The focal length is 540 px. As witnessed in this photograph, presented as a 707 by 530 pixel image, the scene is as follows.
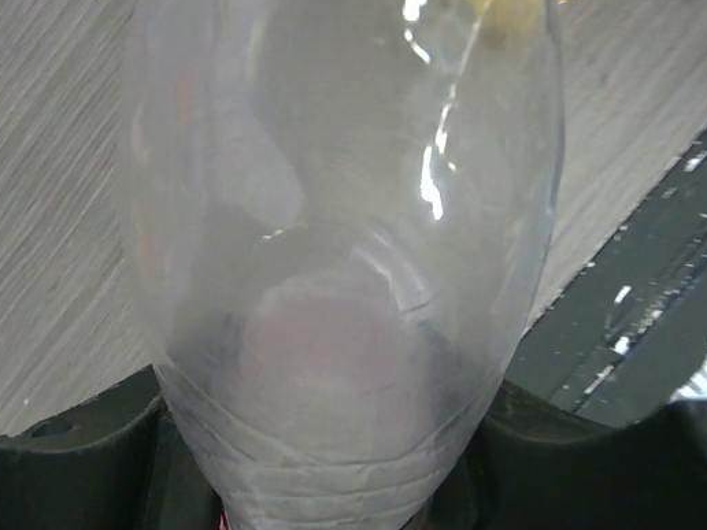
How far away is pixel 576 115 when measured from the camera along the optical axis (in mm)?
332

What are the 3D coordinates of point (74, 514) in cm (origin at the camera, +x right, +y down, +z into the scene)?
(-2.9, 2.6, 5.4)

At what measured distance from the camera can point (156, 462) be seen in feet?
0.249

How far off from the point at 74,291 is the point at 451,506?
0.298 m

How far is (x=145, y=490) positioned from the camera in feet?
0.235

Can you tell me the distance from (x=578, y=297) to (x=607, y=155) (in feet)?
0.297

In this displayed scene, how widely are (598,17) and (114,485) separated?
1.187ft

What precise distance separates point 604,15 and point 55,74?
32.8 cm

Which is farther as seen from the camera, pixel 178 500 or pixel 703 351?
pixel 703 351

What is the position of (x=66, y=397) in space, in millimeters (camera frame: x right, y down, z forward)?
(-180, 83, 330)

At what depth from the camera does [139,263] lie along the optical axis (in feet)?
1.046

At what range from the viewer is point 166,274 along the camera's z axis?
317mm

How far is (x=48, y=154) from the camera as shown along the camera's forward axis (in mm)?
309

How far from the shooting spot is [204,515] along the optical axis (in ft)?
0.342

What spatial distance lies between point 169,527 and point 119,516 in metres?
0.021

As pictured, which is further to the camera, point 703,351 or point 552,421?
point 703,351

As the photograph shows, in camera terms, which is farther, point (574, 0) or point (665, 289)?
point (665, 289)

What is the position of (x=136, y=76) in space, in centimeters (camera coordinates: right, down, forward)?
(-12.7, -11.0, 30.6)

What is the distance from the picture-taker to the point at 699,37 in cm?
33.2

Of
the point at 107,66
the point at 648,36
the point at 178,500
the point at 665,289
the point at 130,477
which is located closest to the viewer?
the point at 130,477

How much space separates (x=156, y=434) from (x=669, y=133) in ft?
1.185

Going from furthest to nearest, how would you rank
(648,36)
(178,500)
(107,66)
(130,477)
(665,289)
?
(665,289)
(648,36)
(107,66)
(178,500)
(130,477)

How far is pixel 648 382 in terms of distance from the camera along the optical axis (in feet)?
1.176
